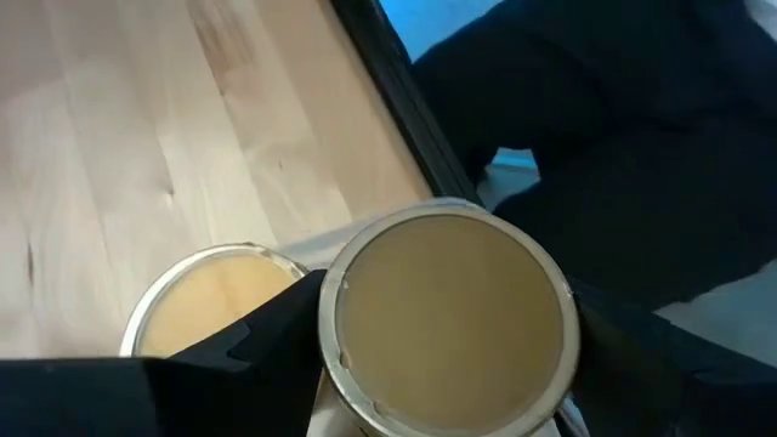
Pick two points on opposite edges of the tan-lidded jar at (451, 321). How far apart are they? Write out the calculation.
Actual size ≈ 5.5 cm
Opposite edges: (319, 321), (577, 321)
Size in pixels = 577 − 319 = 258 px
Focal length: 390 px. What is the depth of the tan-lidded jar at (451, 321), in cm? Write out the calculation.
Distance = focal length × actual size ÷ size in pixels = 390 × 5.5 ÷ 258 = 8.3 cm
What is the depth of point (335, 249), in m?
0.232
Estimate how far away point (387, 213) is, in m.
0.239
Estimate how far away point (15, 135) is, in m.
0.248
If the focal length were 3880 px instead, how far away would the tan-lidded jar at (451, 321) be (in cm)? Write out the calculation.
Distance = focal length × actual size ÷ size in pixels = 3880 × 5.5 ÷ 258 = 82.7 cm
